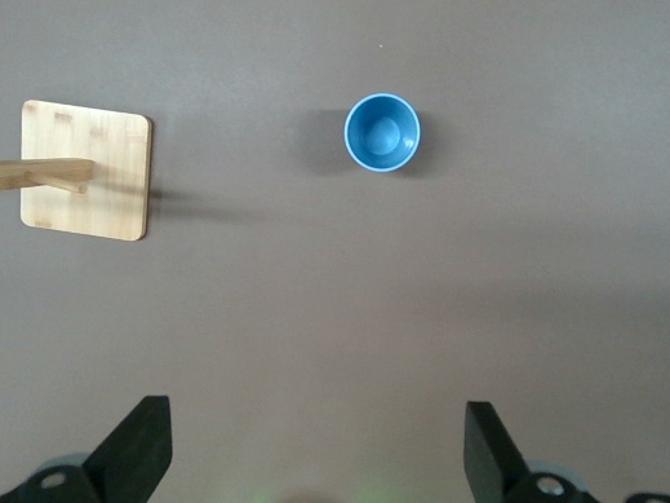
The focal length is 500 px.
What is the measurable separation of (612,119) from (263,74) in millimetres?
431

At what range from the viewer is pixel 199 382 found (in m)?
0.697

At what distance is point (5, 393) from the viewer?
71.9cm

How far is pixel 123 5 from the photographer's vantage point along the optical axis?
23.83 inches

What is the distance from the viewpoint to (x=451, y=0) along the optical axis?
58.0cm

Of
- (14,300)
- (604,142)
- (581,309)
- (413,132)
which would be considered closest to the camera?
(413,132)

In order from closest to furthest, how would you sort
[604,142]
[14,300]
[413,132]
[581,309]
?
1. [413,132]
2. [604,142]
3. [581,309]
4. [14,300]

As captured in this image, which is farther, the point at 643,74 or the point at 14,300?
the point at 14,300

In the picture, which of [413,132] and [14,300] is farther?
[14,300]

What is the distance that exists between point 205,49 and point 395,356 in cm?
45.9

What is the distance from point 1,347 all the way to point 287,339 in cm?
39.9

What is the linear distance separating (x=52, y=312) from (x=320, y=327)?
0.367 metres

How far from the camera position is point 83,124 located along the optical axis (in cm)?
63.0

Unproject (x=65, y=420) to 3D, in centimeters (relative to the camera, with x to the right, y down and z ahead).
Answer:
(-38.2, 24.0, 72.1)

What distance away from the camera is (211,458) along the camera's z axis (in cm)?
72.0

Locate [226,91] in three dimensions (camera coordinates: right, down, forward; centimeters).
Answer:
(-13.4, -19.8, 61.8)

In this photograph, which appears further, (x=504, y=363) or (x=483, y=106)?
(x=504, y=363)

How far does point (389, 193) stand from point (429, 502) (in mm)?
442

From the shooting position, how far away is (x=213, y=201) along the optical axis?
0.646m

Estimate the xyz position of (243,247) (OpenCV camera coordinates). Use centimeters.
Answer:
(-11.9, -0.5, 65.6)

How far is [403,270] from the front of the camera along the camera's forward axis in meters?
0.648

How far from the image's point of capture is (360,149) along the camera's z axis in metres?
0.597

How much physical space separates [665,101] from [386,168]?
356 mm
